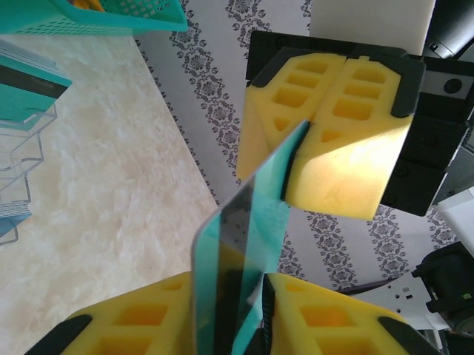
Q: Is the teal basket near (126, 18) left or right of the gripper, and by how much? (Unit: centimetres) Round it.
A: left: 12
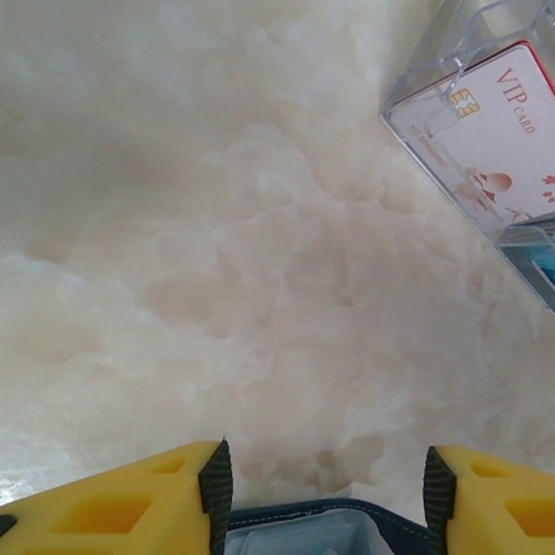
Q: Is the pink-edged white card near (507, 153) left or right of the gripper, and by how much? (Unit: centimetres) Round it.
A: right: 7
